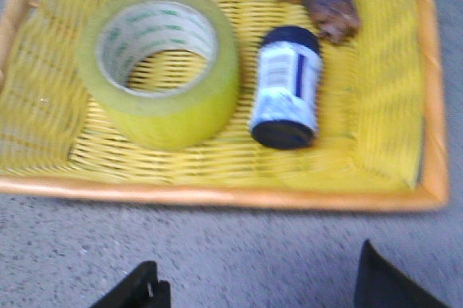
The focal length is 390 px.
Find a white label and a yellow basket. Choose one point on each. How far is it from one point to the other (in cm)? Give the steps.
White label: pixel (285, 85), depth ≈ 26.5 cm
Yellow basket: pixel (238, 196), depth ≈ 22.2 cm
Offset in the image plane ≈ 7.9 cm
Depth offset = 26.5 - 22.2 = 4.3 cm
Distance = √(offset in the image plane² + depth offset²) = √(7.9² + 4.3²) = 9.0 cm
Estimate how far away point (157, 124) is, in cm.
26.0
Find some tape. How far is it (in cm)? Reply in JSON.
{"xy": [164, 72], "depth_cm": 32.7}
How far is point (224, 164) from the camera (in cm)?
29.5
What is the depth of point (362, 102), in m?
0.305
